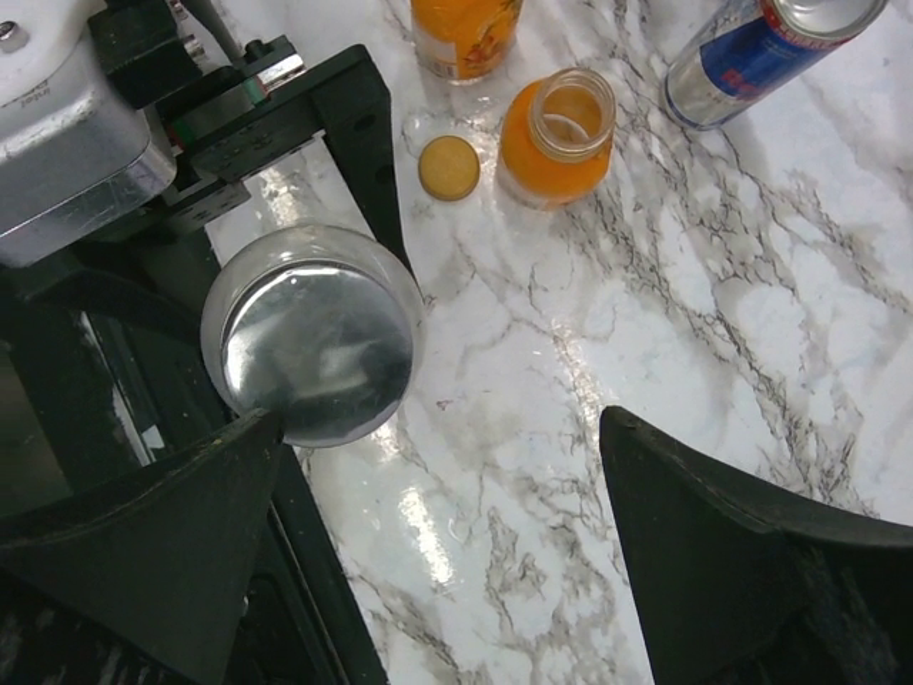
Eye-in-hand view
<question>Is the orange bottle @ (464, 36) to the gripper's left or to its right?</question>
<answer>Right.</answer>
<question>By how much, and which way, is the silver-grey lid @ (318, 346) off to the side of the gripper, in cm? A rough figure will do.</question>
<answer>3 cm left.</answer>
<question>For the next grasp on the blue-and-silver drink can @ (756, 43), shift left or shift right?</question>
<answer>Right.</answer>
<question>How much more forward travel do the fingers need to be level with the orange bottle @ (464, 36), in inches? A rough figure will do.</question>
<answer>10 in.</answer>
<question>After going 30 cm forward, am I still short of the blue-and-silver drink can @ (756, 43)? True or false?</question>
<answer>False.</answer>
